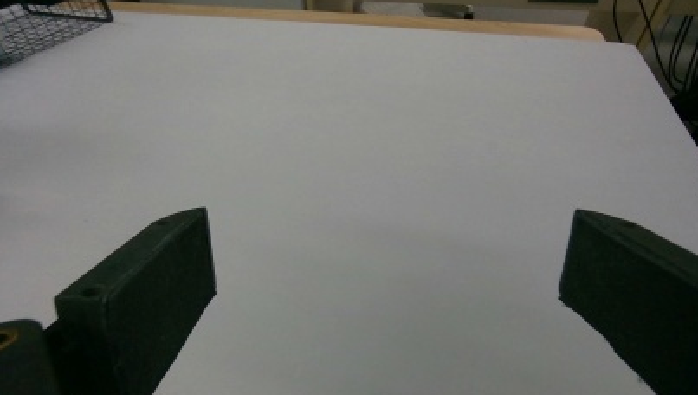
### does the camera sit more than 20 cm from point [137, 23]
yes

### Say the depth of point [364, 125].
The estimated depth of point [364, 125] from the camera is 27.7 cm.

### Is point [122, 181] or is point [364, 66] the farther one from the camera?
Of point [122, 181] and point [364, 66], the more distant from the viewpoint is point [364, 66].

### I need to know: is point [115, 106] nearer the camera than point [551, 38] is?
yes

